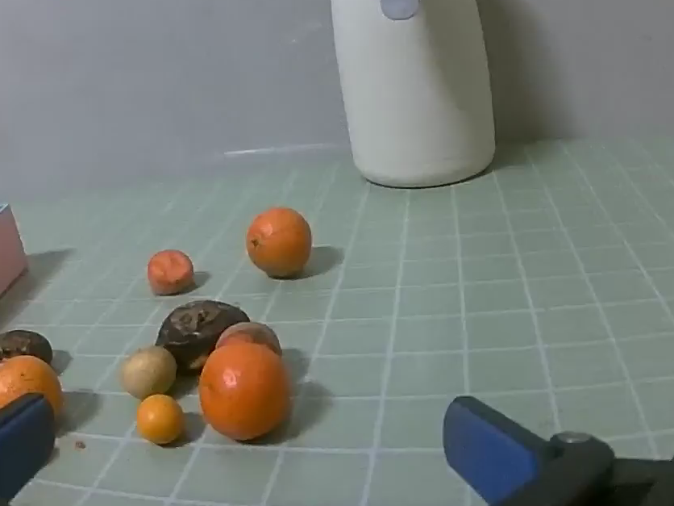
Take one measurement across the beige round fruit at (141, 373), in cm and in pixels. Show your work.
Actual span ≈ 2.8 cm
Opposite edges: (120, 380), (176, 363)
Span in pixels = √((176 − 120)² + (380 − 363)²) = 59 px
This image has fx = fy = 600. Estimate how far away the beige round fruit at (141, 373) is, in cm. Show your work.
Depth = focal length × actual span / span in pixels = 600 × 2.8 / 59 = 28.5 cm
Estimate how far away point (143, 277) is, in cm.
43.0
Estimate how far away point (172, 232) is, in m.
0.503
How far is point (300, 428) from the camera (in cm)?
24.6
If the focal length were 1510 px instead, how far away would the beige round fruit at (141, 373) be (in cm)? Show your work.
Depth = focal length × actual span / span in pixels = 1510 × 2.8 / 59 = 71.7 cm
